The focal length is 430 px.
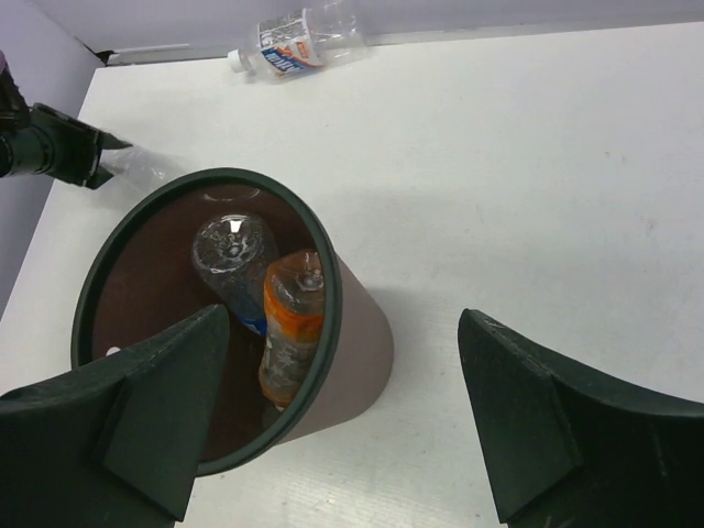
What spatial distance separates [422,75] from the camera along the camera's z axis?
0.565 metres

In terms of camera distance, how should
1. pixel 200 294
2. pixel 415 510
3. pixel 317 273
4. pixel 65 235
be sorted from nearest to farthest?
pixel 317 273, pixel 200 294, pixel 415 510, pixel 65 235

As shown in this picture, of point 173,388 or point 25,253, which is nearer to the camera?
point 173,388

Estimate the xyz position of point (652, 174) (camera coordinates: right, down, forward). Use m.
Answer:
(0.314, -0.091, 0.444)

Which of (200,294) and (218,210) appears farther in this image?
(200,294)

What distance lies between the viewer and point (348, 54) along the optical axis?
0.599 meters

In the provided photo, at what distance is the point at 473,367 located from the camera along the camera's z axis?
0.131 m

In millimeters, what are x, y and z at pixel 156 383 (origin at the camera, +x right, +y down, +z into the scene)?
(-42, 26, 94)

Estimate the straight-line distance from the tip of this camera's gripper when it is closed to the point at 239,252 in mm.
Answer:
190

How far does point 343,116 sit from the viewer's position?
583 mm

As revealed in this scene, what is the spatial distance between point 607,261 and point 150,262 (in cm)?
42.5

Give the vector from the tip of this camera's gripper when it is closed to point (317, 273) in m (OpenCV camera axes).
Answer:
(-0.021, -0.011, 0.170)

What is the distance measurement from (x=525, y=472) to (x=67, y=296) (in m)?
0.711

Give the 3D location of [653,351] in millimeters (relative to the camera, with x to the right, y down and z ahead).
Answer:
(283, 83, 398)

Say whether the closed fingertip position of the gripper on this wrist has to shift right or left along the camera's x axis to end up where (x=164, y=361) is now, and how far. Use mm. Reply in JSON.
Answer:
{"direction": "left", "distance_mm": 39}

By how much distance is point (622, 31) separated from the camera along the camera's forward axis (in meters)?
0.500

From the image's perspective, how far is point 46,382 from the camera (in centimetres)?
8.3

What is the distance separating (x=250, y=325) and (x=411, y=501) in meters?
0.234

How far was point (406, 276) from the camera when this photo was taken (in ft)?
1.611

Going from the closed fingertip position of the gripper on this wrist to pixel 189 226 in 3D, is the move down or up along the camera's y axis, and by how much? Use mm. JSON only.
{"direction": "up", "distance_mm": 47}

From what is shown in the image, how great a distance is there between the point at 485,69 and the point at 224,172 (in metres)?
0.399

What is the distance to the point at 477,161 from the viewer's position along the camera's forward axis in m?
0.506

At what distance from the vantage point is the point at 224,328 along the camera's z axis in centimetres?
14.8

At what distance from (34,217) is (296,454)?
617 mm

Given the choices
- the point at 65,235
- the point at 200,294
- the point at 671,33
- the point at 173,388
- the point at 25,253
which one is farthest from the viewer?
the point at 25,253

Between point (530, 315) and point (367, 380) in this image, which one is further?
point (530, 315)

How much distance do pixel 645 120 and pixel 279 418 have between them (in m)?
0.486
